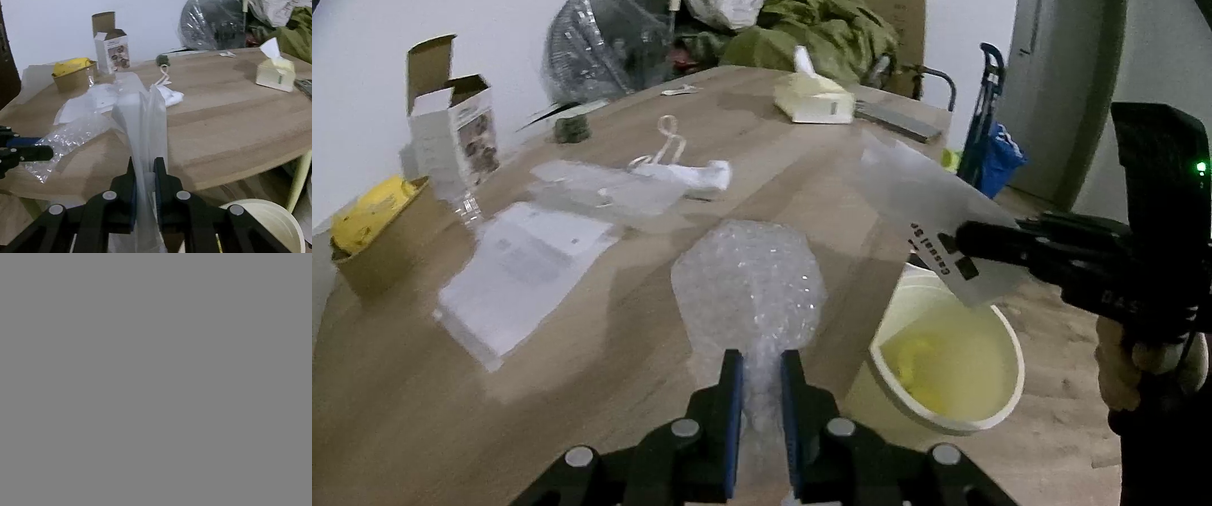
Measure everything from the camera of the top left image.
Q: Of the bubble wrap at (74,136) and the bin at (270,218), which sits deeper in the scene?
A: The more distant is the bin.
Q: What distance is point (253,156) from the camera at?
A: It's about 19.7 cm away.
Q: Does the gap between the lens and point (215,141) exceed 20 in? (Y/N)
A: N
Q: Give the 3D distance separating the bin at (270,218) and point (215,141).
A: My estimate is 21.1 cm.
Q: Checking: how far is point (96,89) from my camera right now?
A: 40.1 cm, roughly.
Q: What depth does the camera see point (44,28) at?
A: That's 61.0 cm.
